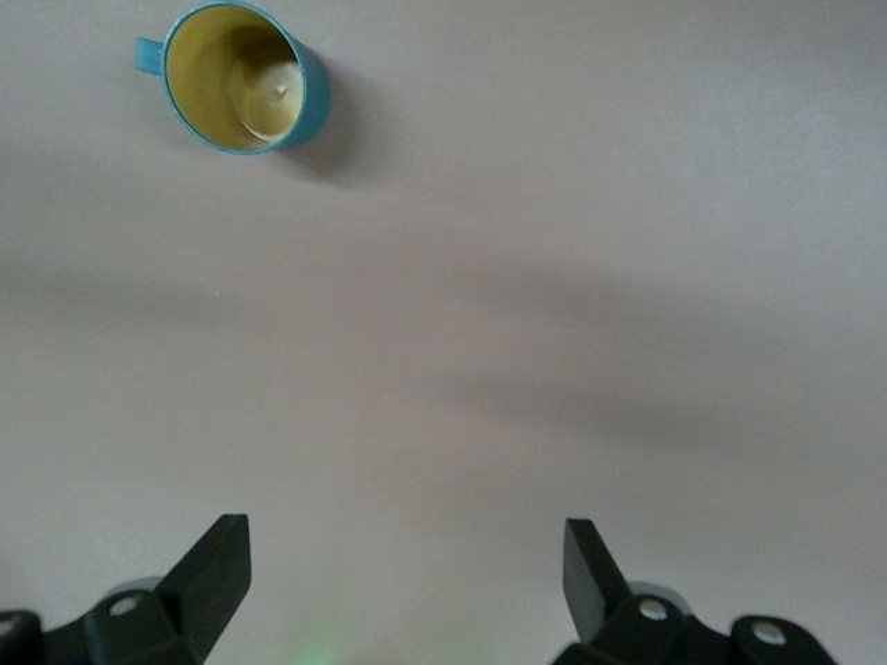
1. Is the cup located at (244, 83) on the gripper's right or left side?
left
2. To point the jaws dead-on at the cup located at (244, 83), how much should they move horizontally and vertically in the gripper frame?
13.7 centimetres left; 21.8 centimetres up
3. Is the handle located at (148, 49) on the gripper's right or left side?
left
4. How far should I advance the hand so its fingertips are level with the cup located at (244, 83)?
26.0 centimetres
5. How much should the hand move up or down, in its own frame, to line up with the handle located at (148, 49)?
21.0 centimetres up
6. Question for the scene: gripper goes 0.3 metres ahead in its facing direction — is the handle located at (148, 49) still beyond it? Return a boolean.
false
